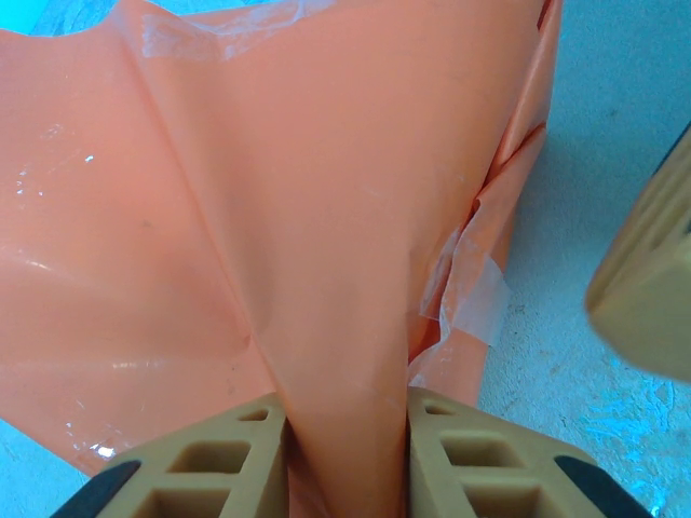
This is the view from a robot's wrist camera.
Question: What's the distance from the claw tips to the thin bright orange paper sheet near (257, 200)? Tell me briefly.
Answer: The thin bright orange paper sheet near (257, 200) sits 5.0 cm from the gripper's fingertips.

